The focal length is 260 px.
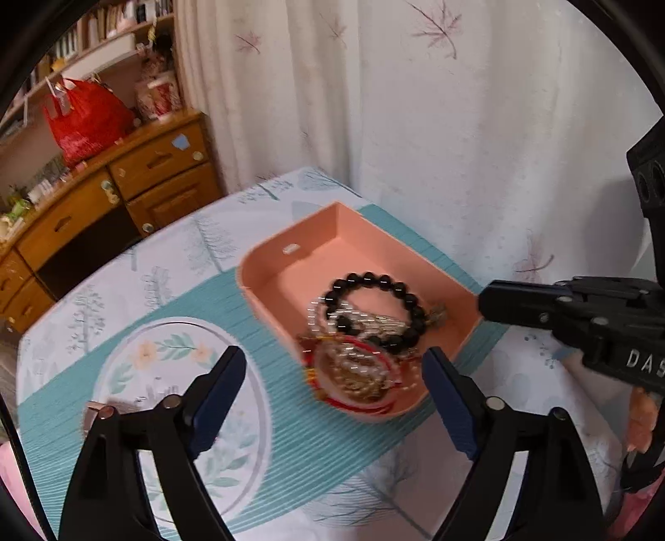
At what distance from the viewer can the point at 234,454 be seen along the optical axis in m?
0.15

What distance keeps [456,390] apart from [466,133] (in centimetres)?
20.9

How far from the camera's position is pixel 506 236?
0.24m

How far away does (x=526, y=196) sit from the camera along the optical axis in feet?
0.64

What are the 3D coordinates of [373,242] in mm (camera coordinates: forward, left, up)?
(248, -41, 39)

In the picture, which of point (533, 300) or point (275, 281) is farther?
point (275, 281)

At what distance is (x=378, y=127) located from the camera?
0.25m

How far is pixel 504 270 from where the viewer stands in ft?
0.88

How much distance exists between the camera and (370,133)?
0.26 meters

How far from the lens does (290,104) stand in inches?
15.72

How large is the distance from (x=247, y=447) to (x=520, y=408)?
0.23m

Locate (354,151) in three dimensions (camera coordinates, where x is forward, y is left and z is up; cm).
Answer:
(39.8, -4.0, 22.3)

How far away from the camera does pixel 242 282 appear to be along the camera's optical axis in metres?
0.19

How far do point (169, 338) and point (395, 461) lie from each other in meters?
0.23

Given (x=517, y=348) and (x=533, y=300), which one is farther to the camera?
(x=517, y=348)

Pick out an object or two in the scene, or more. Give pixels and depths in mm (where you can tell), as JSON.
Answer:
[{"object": "round floral placemat", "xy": [175, 374], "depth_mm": 189}, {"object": "red cord bracelet", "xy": [353, 374]}, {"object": "watch", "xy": [95, 410]}, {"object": "curtain", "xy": [457, 145], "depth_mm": 189}, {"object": "black bead bracelet", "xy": [374, 282]}, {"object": "pink tray", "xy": [316, 246], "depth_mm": 272}]

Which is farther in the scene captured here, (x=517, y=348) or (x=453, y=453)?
(x=517, y=348)

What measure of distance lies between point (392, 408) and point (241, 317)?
0.512 ft
